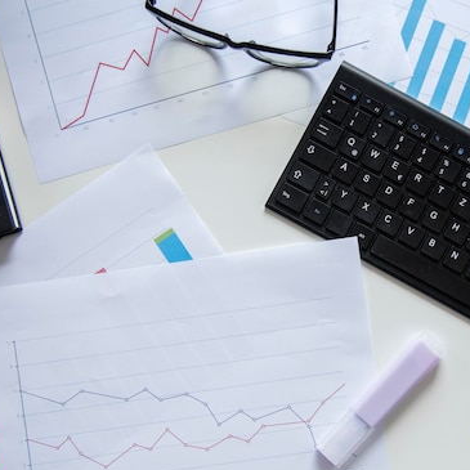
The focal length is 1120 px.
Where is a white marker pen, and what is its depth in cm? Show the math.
Position in the image: (379, 402)
Endpoints: (326, 457), (432, 343)
Span in pixels = sqrt((432 - 326)^2 + (457 - 343)^2) = 156 px
Actual span: about 11.6 cm
Depth = focal length * actual span / span in pixels = 1120 * 11.6 / 156 = 83.3 cm
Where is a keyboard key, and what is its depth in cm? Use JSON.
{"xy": [432, 276], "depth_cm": 83.4}
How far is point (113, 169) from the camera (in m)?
0.85
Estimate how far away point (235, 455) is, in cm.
83.5
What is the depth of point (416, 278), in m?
0.83
